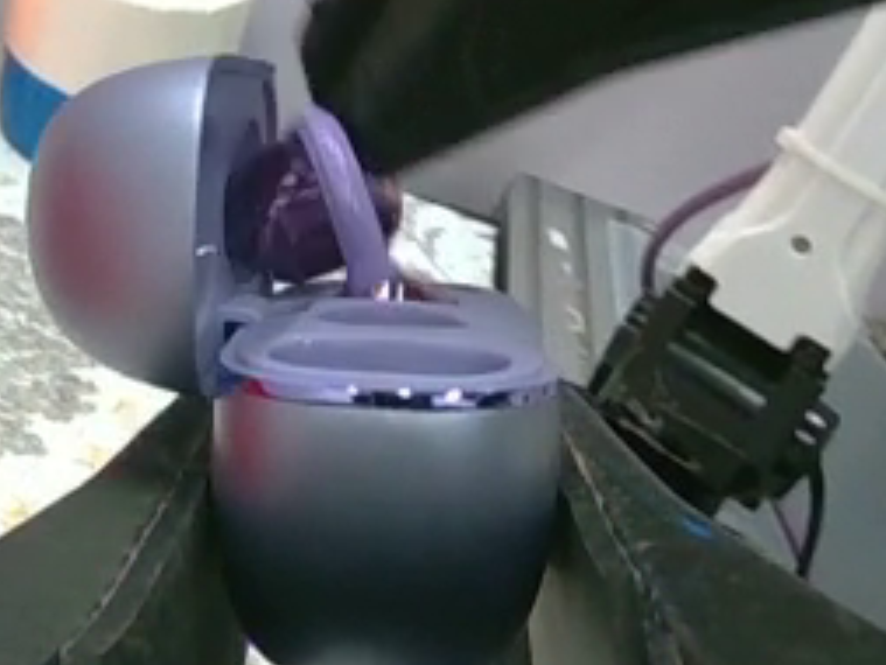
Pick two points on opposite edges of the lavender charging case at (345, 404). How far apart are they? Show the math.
Physical span ≈ 6.0 cm
Edge pixels: (140, 69), (496, 651)
Span in the image = √((496 − 140)² + (651 − 69)²) = 682 px
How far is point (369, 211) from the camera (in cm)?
13.3
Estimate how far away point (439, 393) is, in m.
0.098
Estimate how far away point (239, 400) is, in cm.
10.2
